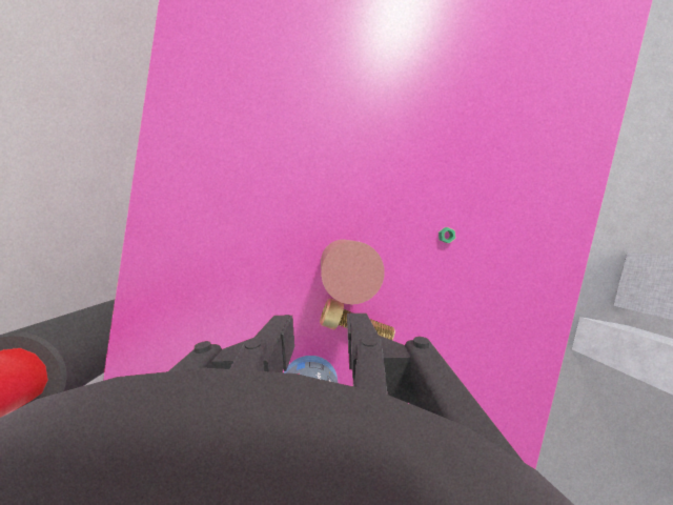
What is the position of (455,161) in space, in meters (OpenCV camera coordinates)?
(0.138, -0.106, 0.292)

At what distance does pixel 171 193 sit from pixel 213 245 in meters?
0.071

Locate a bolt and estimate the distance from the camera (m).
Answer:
(340, 318), 0.264 m

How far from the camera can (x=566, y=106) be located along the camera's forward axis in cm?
29.7

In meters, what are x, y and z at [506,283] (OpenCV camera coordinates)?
(0.207, 0.038, 0.307)

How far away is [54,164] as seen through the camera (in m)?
0.373

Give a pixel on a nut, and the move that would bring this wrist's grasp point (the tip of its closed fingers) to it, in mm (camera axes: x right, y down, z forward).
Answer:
(450, 235), offset (140, -53, 190)

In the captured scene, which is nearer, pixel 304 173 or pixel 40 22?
pixel 304 173

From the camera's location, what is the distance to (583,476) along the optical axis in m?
1.284

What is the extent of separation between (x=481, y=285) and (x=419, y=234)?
0.100 metres

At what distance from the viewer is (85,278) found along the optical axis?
461 mm

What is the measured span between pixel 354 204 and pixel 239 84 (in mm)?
178

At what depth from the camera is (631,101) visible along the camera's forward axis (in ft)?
3.821

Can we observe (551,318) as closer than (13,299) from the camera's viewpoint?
Yes

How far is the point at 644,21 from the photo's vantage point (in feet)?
0.971

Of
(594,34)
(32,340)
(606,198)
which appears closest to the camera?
(32,340)

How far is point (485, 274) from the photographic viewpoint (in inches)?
11.96

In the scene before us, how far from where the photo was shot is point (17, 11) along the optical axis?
0.991 ft

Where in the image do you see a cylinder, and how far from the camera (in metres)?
(351, 271), 0.204 metres

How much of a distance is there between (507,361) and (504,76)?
339 mm
